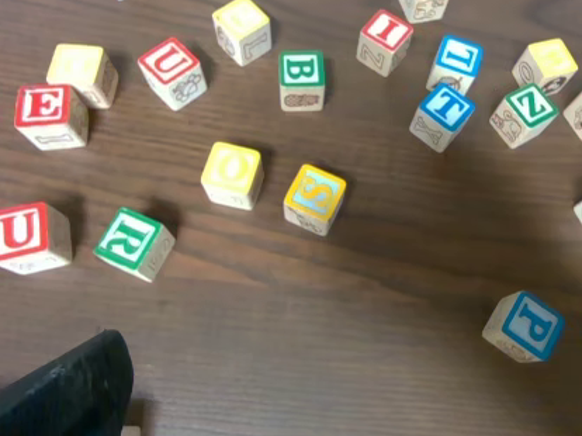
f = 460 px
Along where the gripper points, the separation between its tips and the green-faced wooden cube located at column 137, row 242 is 149 millimeters.
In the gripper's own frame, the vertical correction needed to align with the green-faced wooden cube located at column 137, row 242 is 57 millimeters down.
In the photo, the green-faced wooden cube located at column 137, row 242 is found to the left of the gripper.
